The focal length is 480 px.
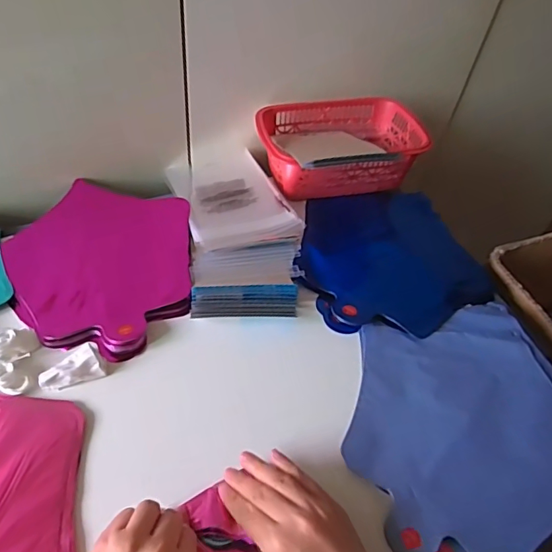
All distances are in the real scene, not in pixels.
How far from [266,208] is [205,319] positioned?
0.178 m

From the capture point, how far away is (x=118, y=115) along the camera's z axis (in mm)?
685

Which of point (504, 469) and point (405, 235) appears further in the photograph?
point (405, 235)

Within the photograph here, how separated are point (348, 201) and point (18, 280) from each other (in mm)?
435

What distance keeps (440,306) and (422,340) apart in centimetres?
5.5

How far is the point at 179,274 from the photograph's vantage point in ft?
1.792

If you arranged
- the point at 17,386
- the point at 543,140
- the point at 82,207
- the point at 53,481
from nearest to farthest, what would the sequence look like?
the point at 53,481 < the point at 17,386 < the point at 82,207 < the point at 543,140

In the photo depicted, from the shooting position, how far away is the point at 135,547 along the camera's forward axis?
0.304 m

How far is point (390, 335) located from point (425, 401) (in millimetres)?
81

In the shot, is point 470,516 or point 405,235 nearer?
point 470,516

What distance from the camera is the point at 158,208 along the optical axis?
1.993 ft

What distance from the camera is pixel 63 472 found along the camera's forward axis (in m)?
0.393

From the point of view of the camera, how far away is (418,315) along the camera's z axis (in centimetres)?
54.7

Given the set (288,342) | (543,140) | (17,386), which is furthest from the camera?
(543,140)

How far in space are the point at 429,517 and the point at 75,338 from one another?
1.215ft

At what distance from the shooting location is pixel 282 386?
1.616 ft

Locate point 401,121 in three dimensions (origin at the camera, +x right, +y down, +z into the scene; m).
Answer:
(0.176, -0.219, 0.721)

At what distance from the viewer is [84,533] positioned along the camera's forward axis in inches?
14.48

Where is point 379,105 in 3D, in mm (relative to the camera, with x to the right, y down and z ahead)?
(150, -249, 744)

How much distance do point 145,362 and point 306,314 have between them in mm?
185

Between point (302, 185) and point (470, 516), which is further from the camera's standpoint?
point (302, 185)

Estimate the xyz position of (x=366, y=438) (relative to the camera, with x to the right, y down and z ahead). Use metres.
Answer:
(0.080, 0.148, 0.439)

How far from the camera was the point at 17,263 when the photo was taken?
0.536 m
